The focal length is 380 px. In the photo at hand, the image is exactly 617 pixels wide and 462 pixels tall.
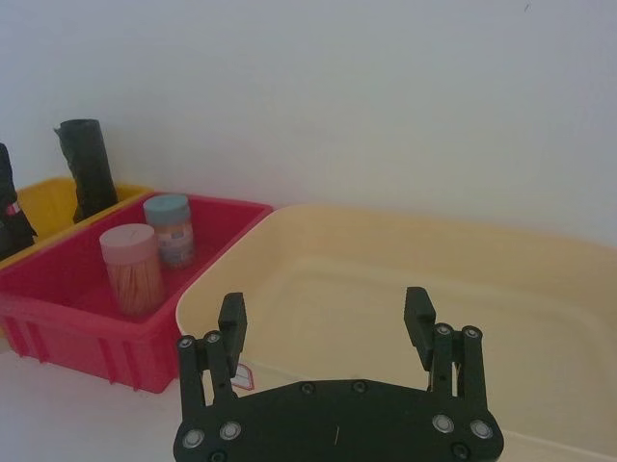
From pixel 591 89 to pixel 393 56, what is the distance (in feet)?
0.57

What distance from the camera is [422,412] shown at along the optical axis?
0.350 ft

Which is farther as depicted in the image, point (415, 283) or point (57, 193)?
point (57, 193)

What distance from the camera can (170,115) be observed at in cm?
46.7

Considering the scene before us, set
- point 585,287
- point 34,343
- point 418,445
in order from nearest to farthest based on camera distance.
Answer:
point 418,445 < point 34,343 < point 585,287

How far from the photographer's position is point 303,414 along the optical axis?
0.11 meters

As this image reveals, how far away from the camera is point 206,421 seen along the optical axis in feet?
0.35

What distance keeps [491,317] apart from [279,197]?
26.6 centimetres

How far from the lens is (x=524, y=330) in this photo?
331 mm

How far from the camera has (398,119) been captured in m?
0.39

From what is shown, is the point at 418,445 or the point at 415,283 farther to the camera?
the point at 415,283

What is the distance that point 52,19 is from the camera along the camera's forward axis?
462 mm

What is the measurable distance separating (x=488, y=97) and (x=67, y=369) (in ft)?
1.46

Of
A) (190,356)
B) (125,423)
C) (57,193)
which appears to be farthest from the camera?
(57,193)

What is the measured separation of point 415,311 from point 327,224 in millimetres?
281

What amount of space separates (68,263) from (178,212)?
119 mm

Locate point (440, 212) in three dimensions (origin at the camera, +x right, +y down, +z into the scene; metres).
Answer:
(0.141, -0.020, 0.411)

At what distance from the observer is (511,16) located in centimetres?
32.5

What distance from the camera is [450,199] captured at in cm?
40.3

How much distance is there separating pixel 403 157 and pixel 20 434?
39.9cm

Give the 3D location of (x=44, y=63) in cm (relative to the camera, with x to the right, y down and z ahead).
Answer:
(-34.8, -22.0, 49.1)

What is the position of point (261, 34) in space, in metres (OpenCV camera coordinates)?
(-0.051, -0.206, 0.394)

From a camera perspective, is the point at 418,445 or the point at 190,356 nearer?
the point at 418,445
